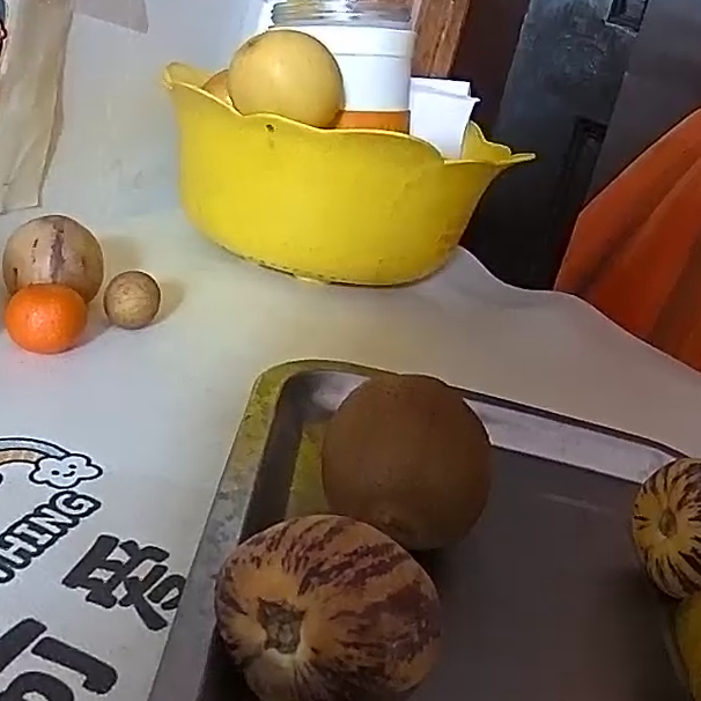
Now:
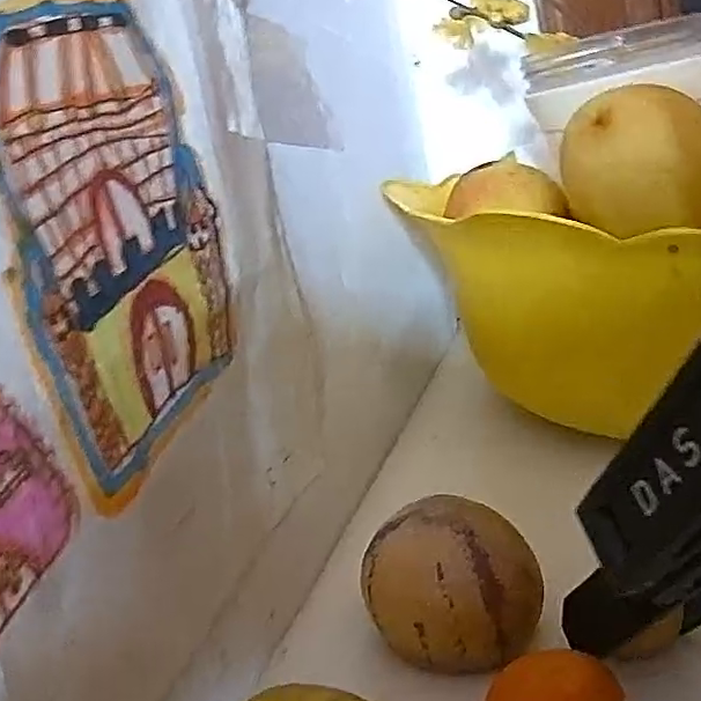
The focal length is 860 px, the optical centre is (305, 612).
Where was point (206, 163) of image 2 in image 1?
[10, 10]
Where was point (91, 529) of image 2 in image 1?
out of view
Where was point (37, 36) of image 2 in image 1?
out of view
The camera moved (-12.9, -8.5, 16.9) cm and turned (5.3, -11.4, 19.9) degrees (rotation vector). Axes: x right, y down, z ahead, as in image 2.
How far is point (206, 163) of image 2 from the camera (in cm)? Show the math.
Match in image 1: (10, 10)
Lens distortion: too large to triangulate
Depth ≈ 19.2 cm
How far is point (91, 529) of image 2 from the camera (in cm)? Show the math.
Match in image 1: out of view, so can't triangulate
Depth ≈ 15.9 cm
